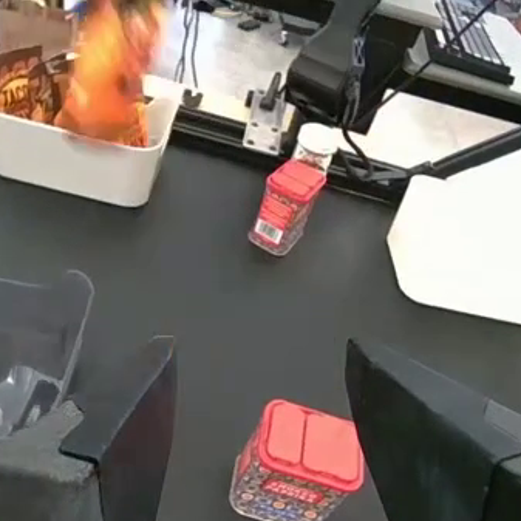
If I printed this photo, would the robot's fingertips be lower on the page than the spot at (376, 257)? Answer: Yes
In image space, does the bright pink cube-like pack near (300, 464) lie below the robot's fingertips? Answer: Yes
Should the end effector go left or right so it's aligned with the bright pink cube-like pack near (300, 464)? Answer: Right
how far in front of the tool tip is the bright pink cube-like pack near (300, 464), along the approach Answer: 14.9 cm
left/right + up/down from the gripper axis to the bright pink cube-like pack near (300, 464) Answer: Right 4.1 cm / down 15.1 cm
